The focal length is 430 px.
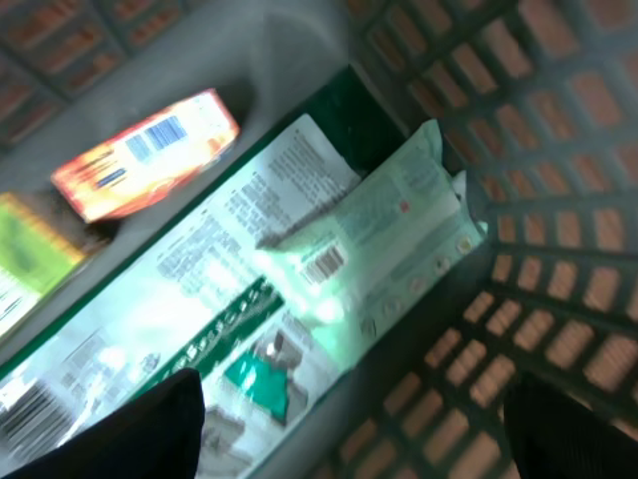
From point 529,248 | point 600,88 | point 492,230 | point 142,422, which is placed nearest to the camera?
point 142,422

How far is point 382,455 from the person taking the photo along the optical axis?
8.87 inches

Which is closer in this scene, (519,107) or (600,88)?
(600,88)

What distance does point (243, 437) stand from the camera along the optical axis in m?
0.244

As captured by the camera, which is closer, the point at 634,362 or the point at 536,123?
the point at 634,362

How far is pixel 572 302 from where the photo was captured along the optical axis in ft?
0.677

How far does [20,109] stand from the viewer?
0.190 meters

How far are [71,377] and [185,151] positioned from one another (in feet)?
0.426

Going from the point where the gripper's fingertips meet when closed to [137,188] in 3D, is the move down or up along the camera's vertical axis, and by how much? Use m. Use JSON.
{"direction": "up", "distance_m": 0.055}

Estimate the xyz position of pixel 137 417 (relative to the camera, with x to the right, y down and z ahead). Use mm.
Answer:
(-30, 30, 75)

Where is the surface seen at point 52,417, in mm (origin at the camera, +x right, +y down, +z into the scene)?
(-131, 88, 222)

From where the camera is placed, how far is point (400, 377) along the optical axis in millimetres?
261

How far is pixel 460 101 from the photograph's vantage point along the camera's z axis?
226 mm

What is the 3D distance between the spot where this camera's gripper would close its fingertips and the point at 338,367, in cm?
16.0

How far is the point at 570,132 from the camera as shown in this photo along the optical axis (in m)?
0.184

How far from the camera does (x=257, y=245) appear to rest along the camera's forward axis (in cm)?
24.0

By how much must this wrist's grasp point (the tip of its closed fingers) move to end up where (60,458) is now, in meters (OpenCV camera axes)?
(-0.041, -0.004, -0.034)

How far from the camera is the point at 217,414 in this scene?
239mm

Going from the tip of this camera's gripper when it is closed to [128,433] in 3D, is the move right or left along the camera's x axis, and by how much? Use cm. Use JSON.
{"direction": "left", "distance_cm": 3.7}

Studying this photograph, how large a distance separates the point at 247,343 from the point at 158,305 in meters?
0.051

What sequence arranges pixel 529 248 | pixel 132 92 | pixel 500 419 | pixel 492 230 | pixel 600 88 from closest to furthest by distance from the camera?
pixel 600 88 → pixel 500 419 → pixel 132 92 → pixel 529 248 → pixel 492 230

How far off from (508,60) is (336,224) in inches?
4.44

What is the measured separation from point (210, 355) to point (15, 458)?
10.1 centimetres

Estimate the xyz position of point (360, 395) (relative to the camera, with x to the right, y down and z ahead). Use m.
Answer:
(0.026, 0.095, 0.260)

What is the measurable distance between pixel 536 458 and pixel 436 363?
6.63 inches

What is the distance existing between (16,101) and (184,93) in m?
0.073

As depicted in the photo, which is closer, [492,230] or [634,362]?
[634,362]
